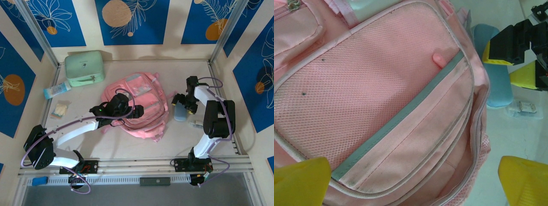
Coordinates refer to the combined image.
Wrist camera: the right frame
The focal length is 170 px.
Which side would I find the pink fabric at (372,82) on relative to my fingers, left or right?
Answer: Left
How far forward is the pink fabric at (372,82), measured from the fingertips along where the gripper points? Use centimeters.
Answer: 8.6 centimeters
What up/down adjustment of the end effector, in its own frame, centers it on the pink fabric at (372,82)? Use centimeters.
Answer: 1.9 centimeters up
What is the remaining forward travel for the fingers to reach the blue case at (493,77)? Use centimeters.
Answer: 24.2 centimeters
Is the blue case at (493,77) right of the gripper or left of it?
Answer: Right
